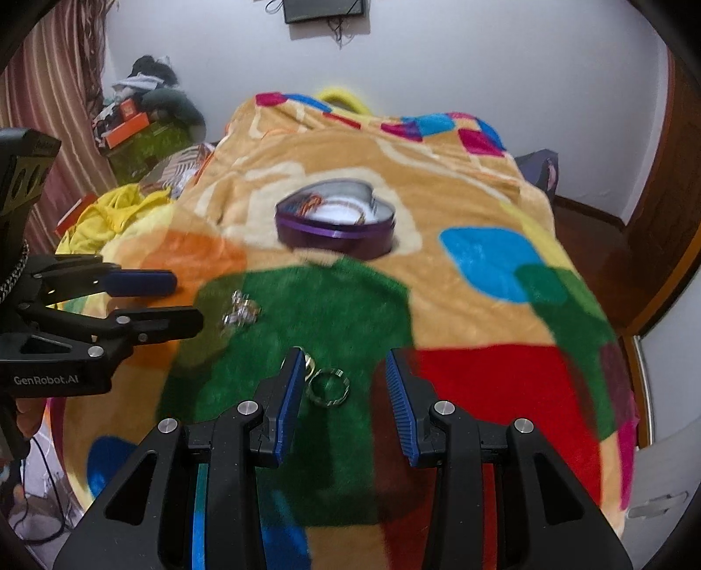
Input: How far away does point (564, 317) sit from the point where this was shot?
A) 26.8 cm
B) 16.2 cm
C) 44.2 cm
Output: B
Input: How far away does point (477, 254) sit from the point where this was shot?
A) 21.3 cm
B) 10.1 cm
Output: A
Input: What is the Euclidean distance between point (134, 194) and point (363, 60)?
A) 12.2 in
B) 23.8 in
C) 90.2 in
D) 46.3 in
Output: D
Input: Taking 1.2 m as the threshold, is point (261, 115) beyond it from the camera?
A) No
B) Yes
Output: A
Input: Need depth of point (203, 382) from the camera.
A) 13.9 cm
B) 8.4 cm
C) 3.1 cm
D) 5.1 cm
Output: A
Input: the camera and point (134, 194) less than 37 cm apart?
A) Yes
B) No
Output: B
